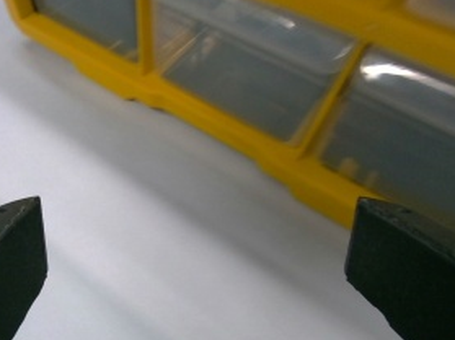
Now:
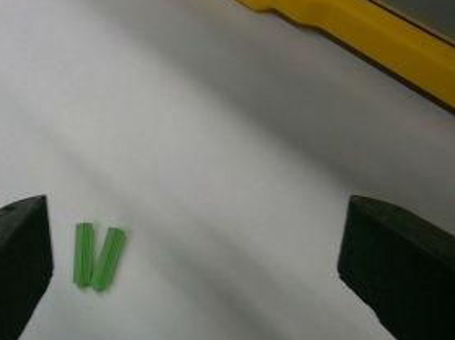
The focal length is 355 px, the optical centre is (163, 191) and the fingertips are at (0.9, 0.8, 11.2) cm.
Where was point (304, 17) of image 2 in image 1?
[153, 104]
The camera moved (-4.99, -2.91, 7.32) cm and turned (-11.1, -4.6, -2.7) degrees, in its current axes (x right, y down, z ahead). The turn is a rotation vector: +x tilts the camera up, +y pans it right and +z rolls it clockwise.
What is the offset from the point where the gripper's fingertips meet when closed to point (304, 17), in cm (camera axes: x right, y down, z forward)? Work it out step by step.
In image 1: (153, 104)
Lens distortion: small
With the camera's turn undone = (153, 104) rotated by (11.1, 4.6, 2.7) degrees = (188, 27)
Disparity in x = 188 - 304 = -116 px
Pixels from centre = 188 - 163 = 25 px
Depth = (focal length * move right - pixels from centre * move ahead) / disparity = (355 * (-4.99) - 25 * 7.32) / (-116) = (-1771.45 - 183) / (-116) = -1954.45 / (-116) = 16.8 cm
Right of the camera = (x - centre x) * depth / focal length = (304 - 163) * 16.8 / 355 = 6.7 cm
Down from the camera = (y - centre y) * depth / focal length = (17 - 191) * 16.8 / 355 = -8.2 cm
Offset = (right, down, depth) - fingertips = (6.7, -8.2, 16.8) - (0.9, 0.8, 11.2) = (5.8, -9.0, 5.6) cm
Would closing now pinch that exact spot? no
